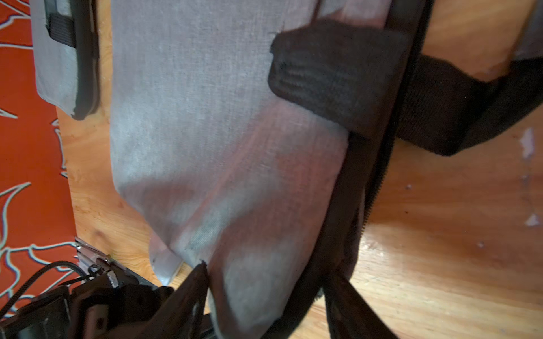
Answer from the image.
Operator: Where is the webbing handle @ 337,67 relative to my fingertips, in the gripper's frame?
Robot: Move 2.8 cm right, 8.8 cm up and 2.5 cm forward.
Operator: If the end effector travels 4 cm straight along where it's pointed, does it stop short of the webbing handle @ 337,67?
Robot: no
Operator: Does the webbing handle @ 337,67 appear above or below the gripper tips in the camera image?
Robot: In the camera image, the webbing handle @ 337,67 is above the gripper tips.
